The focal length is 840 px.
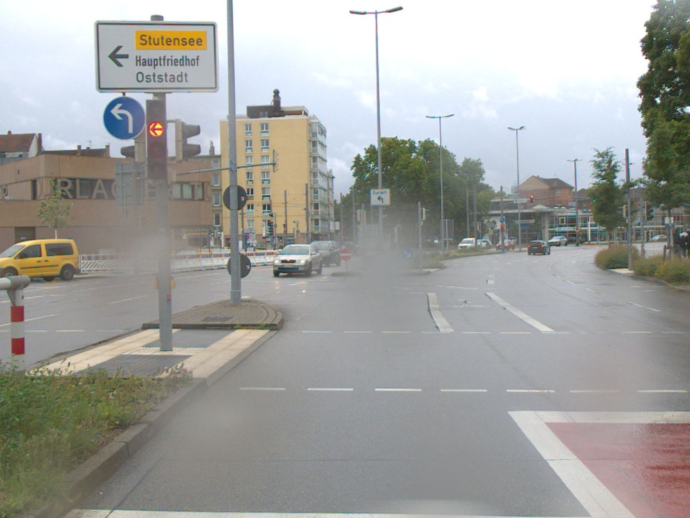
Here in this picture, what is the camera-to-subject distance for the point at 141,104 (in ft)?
39.3

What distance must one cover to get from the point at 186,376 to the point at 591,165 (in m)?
47.0

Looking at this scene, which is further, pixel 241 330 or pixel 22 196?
pixel 22 196

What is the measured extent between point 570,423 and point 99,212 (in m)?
55.9

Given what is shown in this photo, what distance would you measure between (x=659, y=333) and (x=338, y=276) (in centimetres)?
2601

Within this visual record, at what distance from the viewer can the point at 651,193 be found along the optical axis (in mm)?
32116

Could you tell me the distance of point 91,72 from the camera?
1202 cm

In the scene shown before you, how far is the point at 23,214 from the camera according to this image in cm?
5613

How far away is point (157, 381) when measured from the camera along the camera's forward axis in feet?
28.3

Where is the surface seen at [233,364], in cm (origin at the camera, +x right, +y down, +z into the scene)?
(-143, 129, 1085)

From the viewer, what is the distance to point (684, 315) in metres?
17.6

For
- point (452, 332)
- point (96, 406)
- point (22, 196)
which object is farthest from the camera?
point (22, 196)

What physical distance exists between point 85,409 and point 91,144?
6.17 m

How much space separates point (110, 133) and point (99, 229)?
47.3m

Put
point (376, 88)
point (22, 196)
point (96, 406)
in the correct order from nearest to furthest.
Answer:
point (96, 406) → point (376, 88) → point (22, 196)

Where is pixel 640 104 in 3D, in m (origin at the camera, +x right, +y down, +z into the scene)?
(19.70, -9.76, 55.04)

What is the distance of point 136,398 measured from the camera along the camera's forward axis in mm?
7290

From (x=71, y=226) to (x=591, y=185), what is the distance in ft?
105

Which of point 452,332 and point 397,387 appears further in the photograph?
point 452,332

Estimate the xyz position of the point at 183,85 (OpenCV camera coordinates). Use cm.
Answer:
(-231, -234, 1197)

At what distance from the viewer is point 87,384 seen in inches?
314

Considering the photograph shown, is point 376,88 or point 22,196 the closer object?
point 376,88

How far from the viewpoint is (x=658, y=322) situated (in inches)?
636
